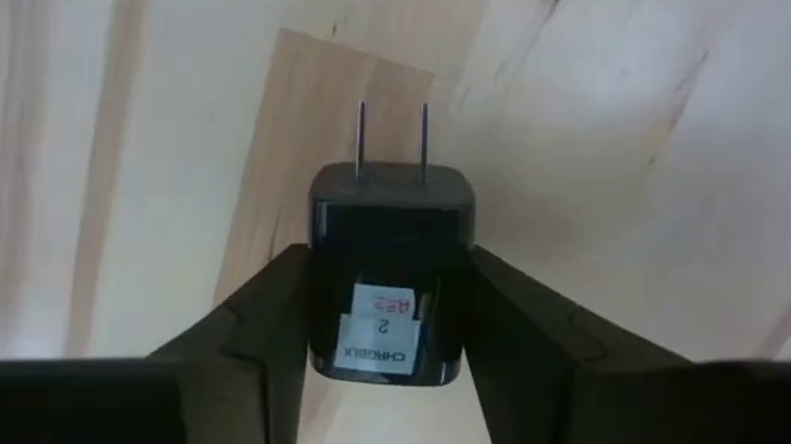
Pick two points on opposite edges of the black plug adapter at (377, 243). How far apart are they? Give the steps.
Real span ≈ 3.0 cm
Endpoints: (311, 240), (468, 248)
Span in pixels = √((468 − 311)² + (248 − 240)²) = 157 px
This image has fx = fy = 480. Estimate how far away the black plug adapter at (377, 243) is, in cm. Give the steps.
Depth = focal length × real span ÷ span in pixels = 480 × 3.0 ÷ 157 = 9.2 cm
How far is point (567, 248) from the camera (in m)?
0.114
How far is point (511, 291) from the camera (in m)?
0.079
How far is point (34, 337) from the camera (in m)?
0.154
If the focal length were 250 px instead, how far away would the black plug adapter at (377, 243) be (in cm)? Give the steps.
Depth = focal length × real span ÷ span in pixels = 250 × 3.0 ÷ 157 = 4.8 cm
